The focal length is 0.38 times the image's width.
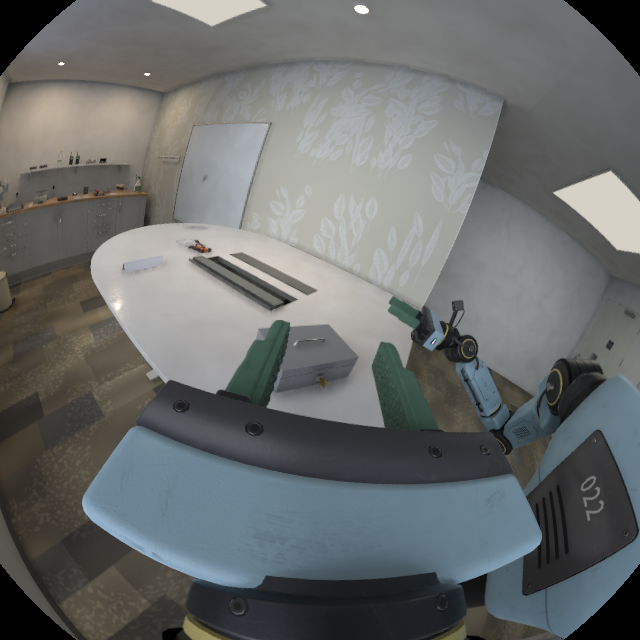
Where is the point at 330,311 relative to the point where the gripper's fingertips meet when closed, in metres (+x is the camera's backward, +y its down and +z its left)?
(-0.936, -0.054, -0.039)

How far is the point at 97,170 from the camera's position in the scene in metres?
1.933

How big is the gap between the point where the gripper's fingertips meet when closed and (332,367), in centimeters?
51.0

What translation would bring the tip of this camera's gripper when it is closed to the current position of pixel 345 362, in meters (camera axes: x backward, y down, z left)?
(-0.526, 0.104, -0.064)

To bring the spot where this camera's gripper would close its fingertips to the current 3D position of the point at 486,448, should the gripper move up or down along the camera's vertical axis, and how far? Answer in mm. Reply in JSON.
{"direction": "down", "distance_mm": 26}

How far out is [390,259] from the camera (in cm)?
157.1

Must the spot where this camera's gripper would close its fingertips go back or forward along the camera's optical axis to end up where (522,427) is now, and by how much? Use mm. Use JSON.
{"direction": "forward", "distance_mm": 214}

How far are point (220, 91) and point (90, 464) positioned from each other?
3.430 meters

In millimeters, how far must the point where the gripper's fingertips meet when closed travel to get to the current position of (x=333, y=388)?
551

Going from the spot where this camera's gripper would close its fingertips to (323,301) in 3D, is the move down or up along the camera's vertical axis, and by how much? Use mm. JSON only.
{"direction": "up", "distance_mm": 104}

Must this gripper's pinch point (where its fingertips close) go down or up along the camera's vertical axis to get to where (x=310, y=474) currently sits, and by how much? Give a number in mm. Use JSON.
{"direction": "down", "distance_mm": 18}

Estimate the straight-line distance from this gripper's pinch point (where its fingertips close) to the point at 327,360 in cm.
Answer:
49.5

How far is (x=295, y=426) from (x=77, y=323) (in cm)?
256.4

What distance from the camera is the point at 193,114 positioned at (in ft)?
6.233

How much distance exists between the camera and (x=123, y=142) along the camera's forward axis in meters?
2.027

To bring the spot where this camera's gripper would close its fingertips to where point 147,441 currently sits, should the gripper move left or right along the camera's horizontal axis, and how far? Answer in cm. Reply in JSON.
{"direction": "left", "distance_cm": 4.7}

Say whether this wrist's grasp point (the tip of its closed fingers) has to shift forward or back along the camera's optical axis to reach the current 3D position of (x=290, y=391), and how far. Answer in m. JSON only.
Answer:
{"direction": "forward", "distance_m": 0.459}

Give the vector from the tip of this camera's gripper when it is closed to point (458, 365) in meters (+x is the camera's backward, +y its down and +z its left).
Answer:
(-0.383, 0.098, -0.340)

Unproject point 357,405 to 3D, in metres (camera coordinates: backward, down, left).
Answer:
(-0.640, 0.238, -0.104)

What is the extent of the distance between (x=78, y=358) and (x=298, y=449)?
216.7 centimetres
